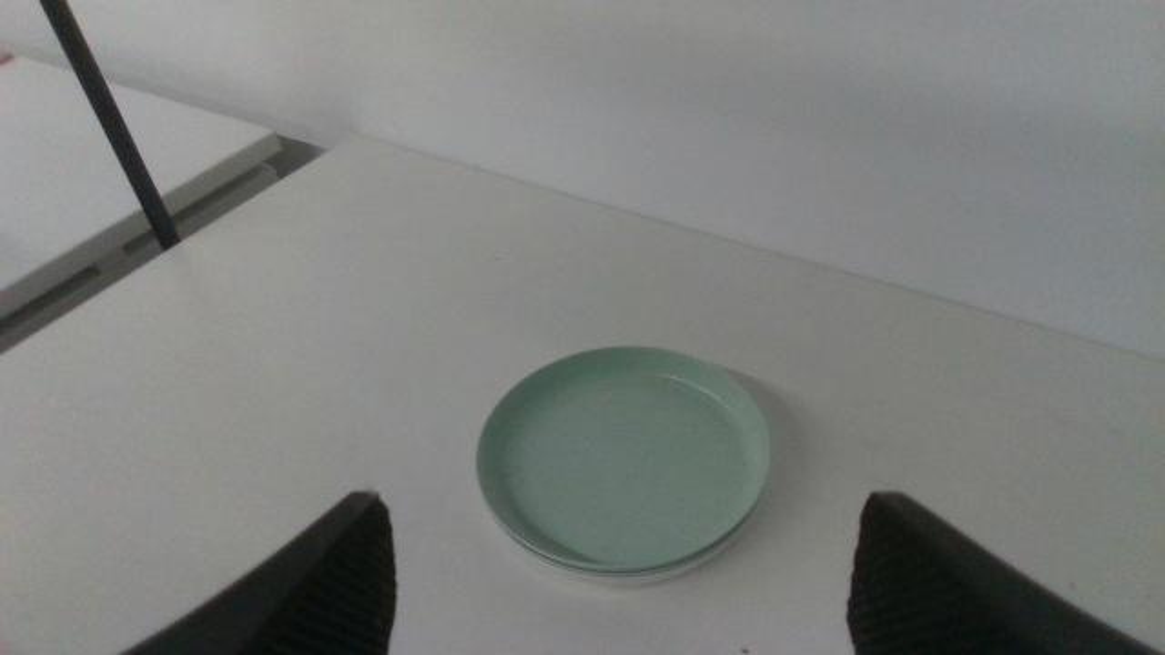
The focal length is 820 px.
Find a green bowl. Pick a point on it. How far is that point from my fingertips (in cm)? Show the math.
Where the fingertips would meet: at (621, 553), depth ≈ 11.9 cm
Green bowl: at (621, 461), depth ≈ 54.1 cm
Forward = object depth − fingertip depth = 54.1 − 11.9 = 42.2 cm
Right of the fingertips ≈ 2.6 cm
Down from the fingertips ≈ 5.3 cm
Total distance = √(forward² + right² + down²) = √(42.2² + 2.6² + 5.3²) = 42.6 cm
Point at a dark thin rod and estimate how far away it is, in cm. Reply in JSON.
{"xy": [111, 126], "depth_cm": 72.0}
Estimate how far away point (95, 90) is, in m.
0.70
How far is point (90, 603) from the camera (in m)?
0.51
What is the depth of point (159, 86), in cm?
112.0
